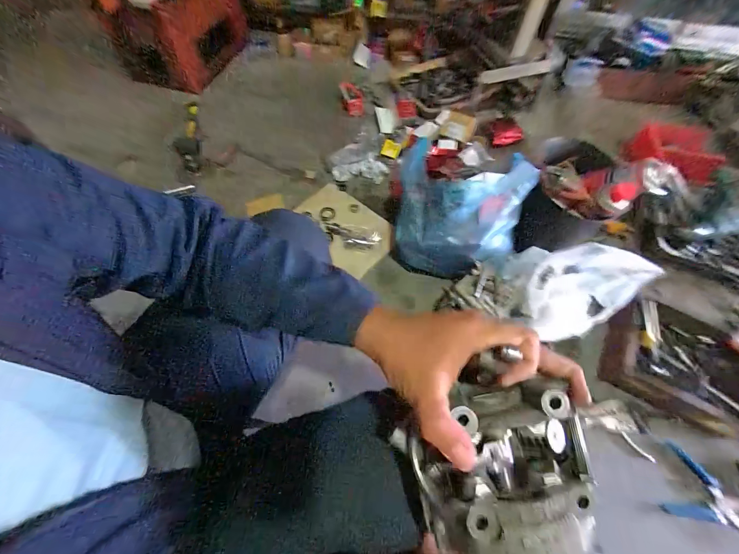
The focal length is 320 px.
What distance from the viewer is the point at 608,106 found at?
130.1 cm

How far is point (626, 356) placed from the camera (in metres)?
0.687

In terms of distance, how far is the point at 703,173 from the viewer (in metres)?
0.935

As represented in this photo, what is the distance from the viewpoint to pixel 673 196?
0.853m

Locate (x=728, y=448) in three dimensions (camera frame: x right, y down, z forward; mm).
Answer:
(731, 350, 647)

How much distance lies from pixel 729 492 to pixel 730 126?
121.4cm

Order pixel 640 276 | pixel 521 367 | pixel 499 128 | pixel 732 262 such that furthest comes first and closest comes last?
pixel 499 128
pixel 732 262
pixel 640 276
pixel 521 367

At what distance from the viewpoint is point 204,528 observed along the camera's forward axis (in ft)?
0.992

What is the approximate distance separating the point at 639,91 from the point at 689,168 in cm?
51.4

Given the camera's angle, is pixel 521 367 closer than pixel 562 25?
Yes

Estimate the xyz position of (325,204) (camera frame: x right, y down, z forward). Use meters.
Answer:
(-0.136, -0.226, 0.989)

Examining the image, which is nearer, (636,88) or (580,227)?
(580,227)

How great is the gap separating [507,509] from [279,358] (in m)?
0.317

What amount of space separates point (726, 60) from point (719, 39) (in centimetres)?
8.7

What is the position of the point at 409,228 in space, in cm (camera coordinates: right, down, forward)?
(9.6, -11.6, 75.7)

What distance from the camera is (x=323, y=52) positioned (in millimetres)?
1455

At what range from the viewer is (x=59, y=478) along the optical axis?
0.560ft

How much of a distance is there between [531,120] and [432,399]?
1.436 m

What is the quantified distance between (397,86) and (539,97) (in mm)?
536

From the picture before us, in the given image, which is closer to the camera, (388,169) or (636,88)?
(388,169)

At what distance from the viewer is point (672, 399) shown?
647mm

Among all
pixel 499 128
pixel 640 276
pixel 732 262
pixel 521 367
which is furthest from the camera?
pixel 499 128

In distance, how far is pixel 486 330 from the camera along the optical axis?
0.769ft
